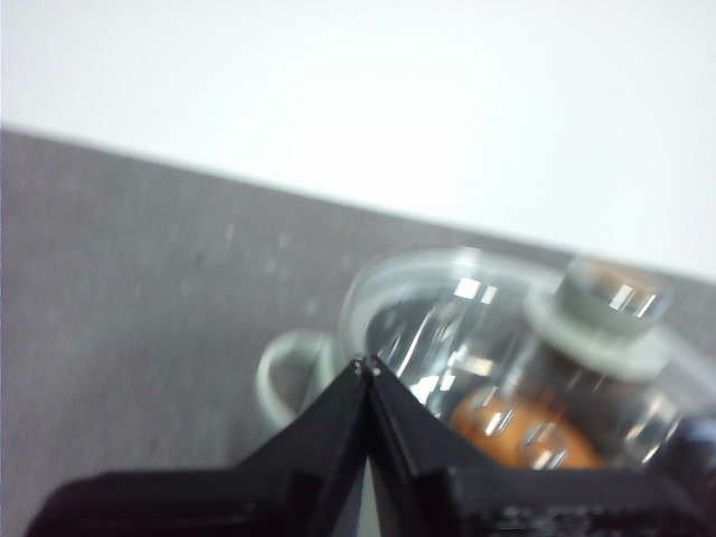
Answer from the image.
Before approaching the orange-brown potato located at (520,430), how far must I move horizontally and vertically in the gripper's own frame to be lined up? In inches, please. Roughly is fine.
Right by 3 inches; down by 5 inches.
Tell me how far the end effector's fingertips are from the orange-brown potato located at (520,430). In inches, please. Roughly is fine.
Roughly 7 inches.
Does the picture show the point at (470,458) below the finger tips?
Yes.
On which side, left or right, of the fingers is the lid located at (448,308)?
Right.
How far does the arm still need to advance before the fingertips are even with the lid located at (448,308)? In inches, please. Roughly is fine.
8 inches.
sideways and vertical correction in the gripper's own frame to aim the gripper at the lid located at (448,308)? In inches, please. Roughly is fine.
Right by 2 inches; down by 3 inches.
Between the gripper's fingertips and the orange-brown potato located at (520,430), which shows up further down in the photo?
The orange-brown potato located at (520,430).
